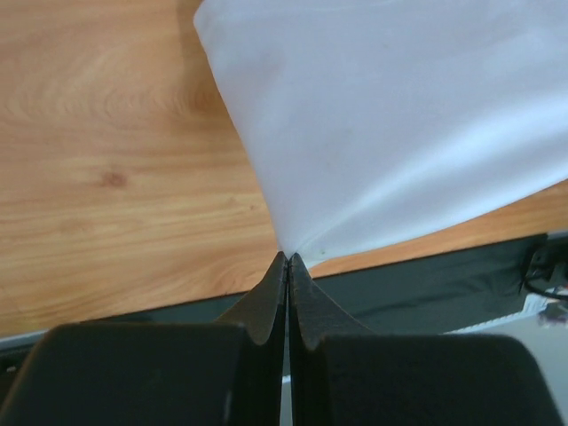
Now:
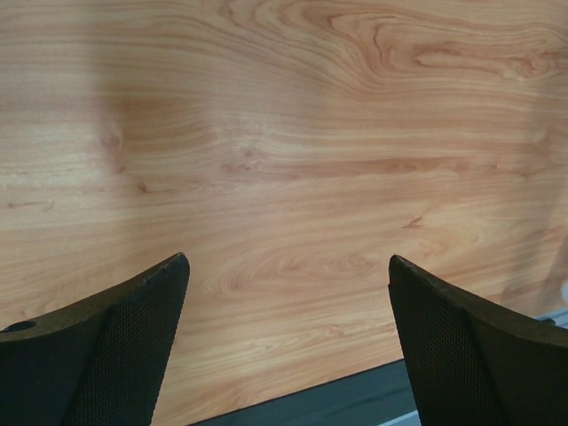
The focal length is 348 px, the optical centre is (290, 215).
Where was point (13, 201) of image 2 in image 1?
out of view
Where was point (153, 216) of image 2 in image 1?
out of view
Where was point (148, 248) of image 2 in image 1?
[62, 24]
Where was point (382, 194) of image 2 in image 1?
out of view
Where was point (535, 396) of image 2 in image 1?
on the gripper
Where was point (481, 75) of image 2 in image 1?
out of view
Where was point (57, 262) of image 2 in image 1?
out of view
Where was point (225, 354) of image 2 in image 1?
[197, 211]
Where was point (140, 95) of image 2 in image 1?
out of view
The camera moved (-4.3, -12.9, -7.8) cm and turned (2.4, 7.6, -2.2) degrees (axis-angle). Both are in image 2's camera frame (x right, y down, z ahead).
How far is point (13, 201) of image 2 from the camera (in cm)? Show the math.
Match in image 1: out of view, so can't triangulate
Depth ≈ 21.0 cm
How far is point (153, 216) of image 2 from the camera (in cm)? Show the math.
Match in image 1: out of view, so can't triangulate
Depth ≈ 24.9 cm
